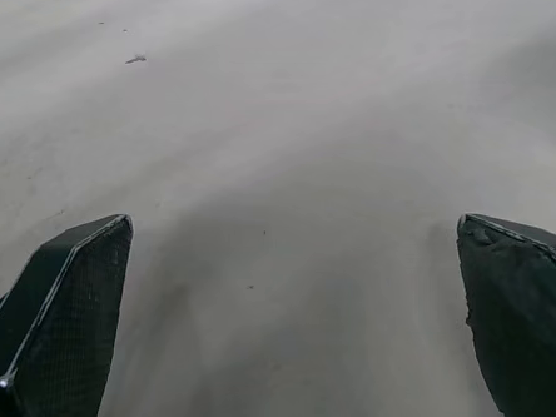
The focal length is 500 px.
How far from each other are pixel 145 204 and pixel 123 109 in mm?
50

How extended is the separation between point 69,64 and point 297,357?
15.7cm

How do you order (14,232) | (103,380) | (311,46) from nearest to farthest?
(103,380) < (14,232) < (311,46)

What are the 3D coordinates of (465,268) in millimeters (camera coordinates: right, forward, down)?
(34, 94, 11)

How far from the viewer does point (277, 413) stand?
0.092 meters

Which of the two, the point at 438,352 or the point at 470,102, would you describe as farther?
the point at 470,102

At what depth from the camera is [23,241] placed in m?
0.123

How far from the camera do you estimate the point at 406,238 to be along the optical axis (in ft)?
0.384

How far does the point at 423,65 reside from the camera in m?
0.166

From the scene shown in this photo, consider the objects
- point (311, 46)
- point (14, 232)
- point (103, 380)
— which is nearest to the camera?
point (103, 380)

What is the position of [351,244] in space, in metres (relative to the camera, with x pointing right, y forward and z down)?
(0.017, 0.117, 0.008)

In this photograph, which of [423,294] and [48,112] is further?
[48,112]

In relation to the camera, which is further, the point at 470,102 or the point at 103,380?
the point at 470,102

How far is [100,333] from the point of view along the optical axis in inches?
3.12

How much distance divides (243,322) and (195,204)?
0.123ft

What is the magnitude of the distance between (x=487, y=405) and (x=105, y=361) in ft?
0.217

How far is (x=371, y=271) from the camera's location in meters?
0.112

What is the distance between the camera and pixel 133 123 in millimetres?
158

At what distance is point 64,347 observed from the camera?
6.7 cm

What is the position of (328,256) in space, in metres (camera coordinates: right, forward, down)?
(0.011, 0.115, 0.011)

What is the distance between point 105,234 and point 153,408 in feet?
0.112

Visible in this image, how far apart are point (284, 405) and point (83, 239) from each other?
4.7 cm

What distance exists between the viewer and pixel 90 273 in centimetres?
7.7
